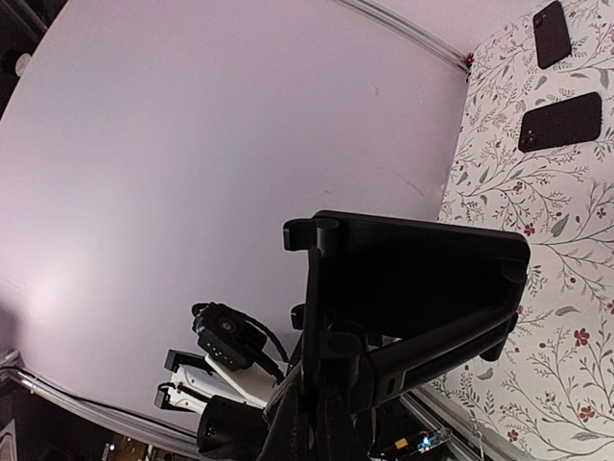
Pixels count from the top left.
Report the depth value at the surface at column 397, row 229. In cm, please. 15 centimeters
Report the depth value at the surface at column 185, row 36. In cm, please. 55 centimeters
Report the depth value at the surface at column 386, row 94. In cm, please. 65 centimeters
